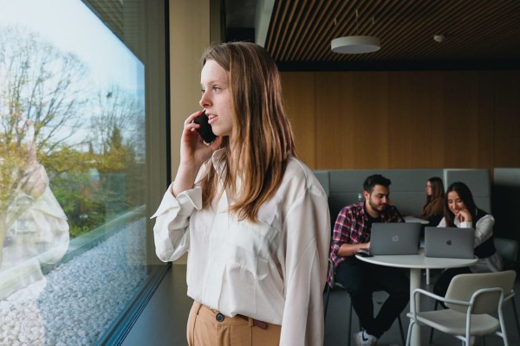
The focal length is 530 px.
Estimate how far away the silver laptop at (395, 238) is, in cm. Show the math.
Edge pixels: (369, 238), (419, 238)
Physical span ≈ 38.0 cm
Apparent span = 419 - 369 = 50 px
Depth = focal length · physical span / apparent span = 530 · 38.0 / 50 = 402.8 cm
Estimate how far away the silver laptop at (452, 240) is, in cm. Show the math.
Edge pixels: (424, 241), (474, 244)
Physical span ≈ 37.9 cm
Apparent span = √((474 - 424)² + (244 - 241)²) = 50 px
Depth = focal length · physical span / apparent span = 530 · 37.9 / 50 = 401.7 cm
